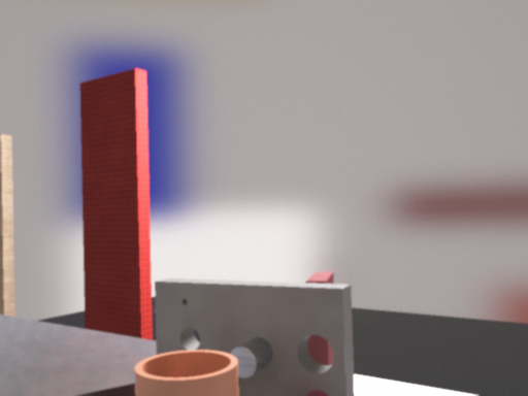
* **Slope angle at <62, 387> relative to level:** 0°
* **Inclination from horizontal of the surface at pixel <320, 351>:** 90°
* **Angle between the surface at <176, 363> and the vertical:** 0°
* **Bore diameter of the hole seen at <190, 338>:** 0.020 m
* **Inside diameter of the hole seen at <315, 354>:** 0.029 m
